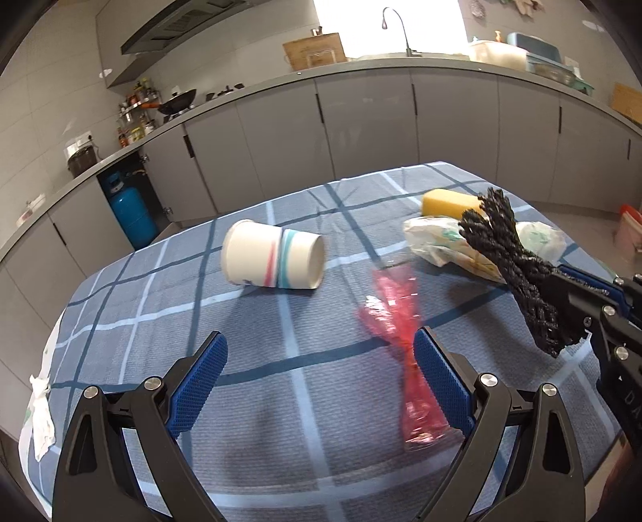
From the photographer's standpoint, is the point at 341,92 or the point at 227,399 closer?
the point at 227,399

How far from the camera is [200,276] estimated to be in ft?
0.991

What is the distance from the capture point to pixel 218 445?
0.442 ft

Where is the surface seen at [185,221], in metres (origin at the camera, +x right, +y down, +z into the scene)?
(-0.991, -0.311, 1.647)

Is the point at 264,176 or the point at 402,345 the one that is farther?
the point at 264,176

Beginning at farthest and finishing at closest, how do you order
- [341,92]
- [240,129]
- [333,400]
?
1. [240,129]
2. [341,92]
3. [333,400]

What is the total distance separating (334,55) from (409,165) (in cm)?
82.0

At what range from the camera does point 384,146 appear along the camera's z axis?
3.410ft

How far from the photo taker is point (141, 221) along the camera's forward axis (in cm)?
142.7

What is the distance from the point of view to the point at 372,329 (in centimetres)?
19.5

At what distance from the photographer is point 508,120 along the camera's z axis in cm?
75.1

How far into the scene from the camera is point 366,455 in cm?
11.9

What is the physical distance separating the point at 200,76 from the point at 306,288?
2078 millimetres

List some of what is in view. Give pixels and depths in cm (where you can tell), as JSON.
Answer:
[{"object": "blue gas cylinder", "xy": [128, 209], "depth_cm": 131.5}, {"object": "red plastic wrapper", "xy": [401, 345], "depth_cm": 17.3}, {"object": "blue checked tablecloth", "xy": [249, 401], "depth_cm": 16.3}, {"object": "white scrap", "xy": [40, 413]}, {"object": "striped paper cup", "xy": [273, 259], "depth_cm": 21.9}]

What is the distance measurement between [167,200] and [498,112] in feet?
6.863

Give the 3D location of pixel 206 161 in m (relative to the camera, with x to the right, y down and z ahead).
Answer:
(-0.668, -0.606, 1.281)

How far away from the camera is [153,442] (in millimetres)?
41

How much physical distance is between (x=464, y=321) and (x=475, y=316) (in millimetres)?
12
